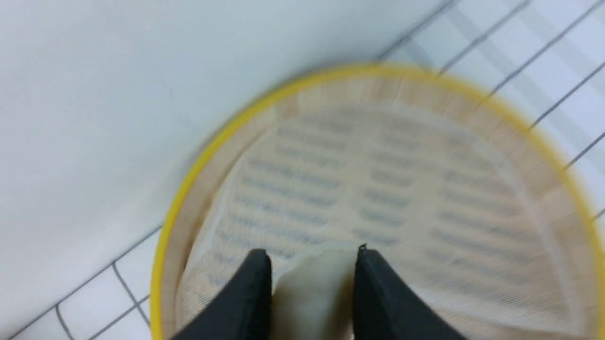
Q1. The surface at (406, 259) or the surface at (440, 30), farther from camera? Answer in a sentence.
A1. Of the surface at (406, 259) and the surface at (440, 30), the more remote from the camera is the surface at (440, 30).

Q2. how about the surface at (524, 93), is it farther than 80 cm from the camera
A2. no

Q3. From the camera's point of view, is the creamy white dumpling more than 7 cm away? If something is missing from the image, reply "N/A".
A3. yes

